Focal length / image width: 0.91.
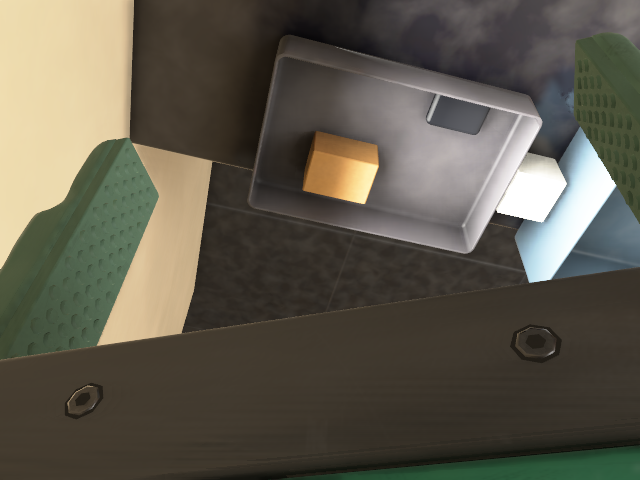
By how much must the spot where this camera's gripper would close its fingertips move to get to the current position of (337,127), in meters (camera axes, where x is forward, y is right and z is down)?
(0.473, 0.012, -0.090)

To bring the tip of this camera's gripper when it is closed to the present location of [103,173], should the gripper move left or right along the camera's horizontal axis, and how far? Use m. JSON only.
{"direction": "left", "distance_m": 0.058}

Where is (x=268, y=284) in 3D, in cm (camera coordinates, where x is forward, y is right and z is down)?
(204.8, -18.0, 15.5)

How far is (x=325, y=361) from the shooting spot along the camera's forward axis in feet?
0.21

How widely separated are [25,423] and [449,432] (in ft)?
0.16

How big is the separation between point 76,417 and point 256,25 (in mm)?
543

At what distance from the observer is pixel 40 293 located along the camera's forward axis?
110 millimetres

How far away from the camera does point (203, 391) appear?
0.212 feet

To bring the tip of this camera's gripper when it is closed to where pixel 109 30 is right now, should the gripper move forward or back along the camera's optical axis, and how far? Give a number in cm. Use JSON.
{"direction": "forward", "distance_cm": 34.5}

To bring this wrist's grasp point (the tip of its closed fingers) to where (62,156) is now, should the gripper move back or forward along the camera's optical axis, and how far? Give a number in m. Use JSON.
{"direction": "forward", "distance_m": 0.296}

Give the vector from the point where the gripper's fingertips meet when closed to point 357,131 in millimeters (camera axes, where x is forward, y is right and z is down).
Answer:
(475, 34, -86)

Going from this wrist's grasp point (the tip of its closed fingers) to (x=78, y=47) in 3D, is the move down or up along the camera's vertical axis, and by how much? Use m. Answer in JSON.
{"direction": "up", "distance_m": 0.112}

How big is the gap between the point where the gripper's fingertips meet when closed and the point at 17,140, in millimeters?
286

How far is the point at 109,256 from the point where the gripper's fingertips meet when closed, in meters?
0.07

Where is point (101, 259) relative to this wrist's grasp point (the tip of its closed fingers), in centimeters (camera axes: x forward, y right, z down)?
(-1.9, -5.5, 3.4)

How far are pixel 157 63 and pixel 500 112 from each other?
35.2 cm

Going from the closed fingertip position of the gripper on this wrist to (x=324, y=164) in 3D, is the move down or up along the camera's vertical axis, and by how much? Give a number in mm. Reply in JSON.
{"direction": "up", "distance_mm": 48}

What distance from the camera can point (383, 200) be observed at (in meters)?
0.68

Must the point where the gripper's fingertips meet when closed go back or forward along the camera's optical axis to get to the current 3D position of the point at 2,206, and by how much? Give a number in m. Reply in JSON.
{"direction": "forward", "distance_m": 0.209}

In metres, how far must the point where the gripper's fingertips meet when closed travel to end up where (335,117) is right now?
0.48
